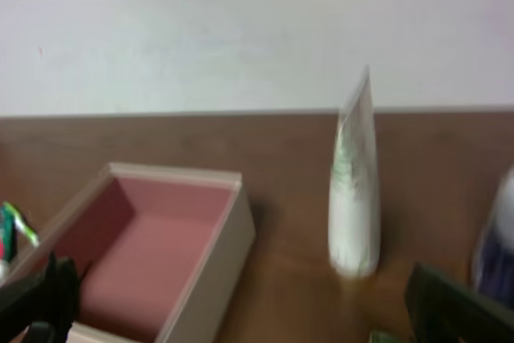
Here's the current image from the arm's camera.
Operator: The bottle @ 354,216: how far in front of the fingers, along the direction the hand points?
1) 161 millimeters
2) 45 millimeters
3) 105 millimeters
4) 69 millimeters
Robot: 1
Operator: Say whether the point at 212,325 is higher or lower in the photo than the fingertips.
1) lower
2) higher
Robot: 1
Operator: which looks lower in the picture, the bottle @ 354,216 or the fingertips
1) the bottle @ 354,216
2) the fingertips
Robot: 2
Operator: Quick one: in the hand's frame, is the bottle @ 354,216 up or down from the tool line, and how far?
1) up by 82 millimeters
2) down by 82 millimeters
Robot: 2
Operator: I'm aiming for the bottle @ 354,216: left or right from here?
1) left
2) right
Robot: 2
